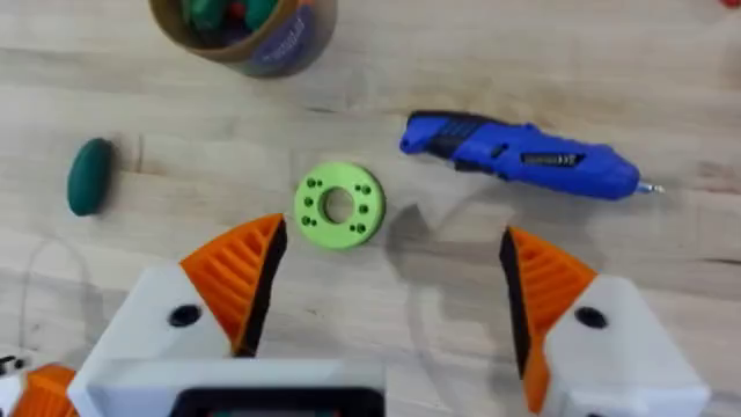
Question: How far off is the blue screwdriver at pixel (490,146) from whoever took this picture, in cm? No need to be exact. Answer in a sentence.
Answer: The camera sees the blue screwdriver at pixel (490,146) at a depth of 37 cm.

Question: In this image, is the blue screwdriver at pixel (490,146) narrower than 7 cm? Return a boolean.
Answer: true

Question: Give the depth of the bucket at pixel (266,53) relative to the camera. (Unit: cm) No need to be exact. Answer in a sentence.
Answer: From where the picture was taken, the bucket at pixel (266,53) is about 39 cm away.

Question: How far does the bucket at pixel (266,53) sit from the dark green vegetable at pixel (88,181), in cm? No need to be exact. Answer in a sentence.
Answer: A straight line from the dark green vegetable at pixel (88,181) to the bucket at pixel (266,53) would be 26 cm long.

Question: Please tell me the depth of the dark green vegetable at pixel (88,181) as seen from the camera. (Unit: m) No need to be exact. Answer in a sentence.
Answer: The camera sees the dark green vegetable at pixel (88,181) at a depth of 0.48 m.

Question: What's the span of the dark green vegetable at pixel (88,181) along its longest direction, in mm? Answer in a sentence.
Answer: From one end to the other, the dark green vegetable at pixel (88,181) is roughly 87 mm.

